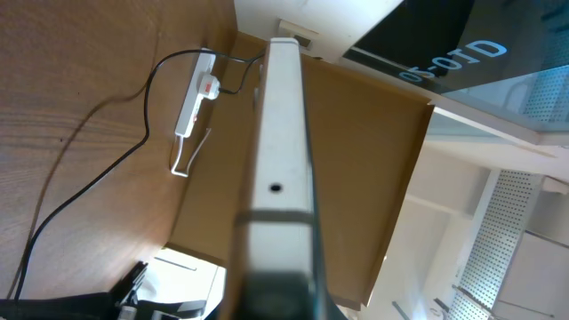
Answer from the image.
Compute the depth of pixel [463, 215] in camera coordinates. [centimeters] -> 251.1 centimetres
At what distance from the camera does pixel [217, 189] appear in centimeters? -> 104.7 centimetres
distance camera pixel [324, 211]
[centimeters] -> 108.3 centimetres
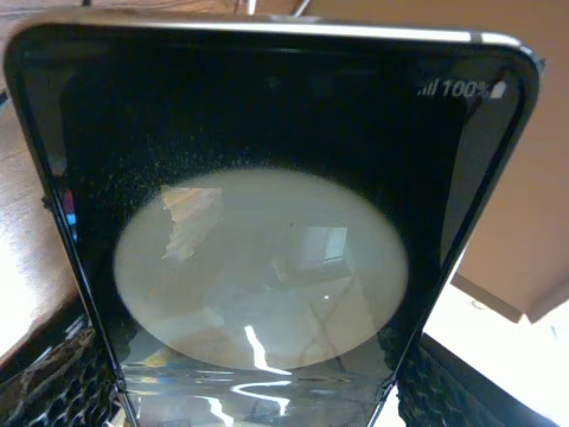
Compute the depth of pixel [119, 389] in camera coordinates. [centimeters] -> 9.3 centimetres
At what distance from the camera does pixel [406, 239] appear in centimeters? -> 7.1 centimetres
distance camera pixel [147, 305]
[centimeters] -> 8.0 centimetres
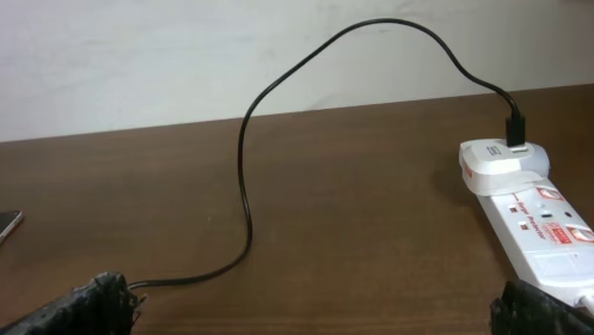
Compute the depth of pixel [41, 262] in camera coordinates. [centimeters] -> 39.8 centimetres
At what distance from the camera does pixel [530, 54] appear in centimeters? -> 56.4 centimetres
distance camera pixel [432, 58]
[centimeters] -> 57.8 centimetres
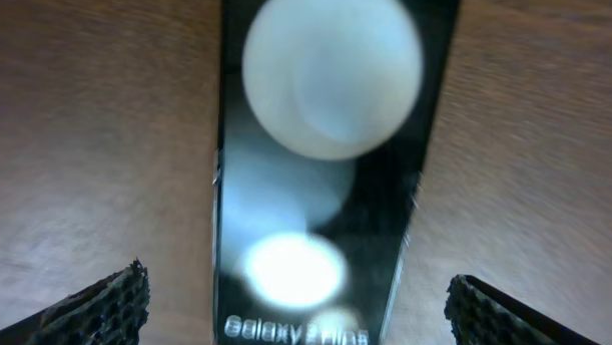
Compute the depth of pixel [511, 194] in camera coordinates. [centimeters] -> 12.3 centimetres
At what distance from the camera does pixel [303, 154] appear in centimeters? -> 11.7 centimetres
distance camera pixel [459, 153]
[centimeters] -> 11.9 centimetres
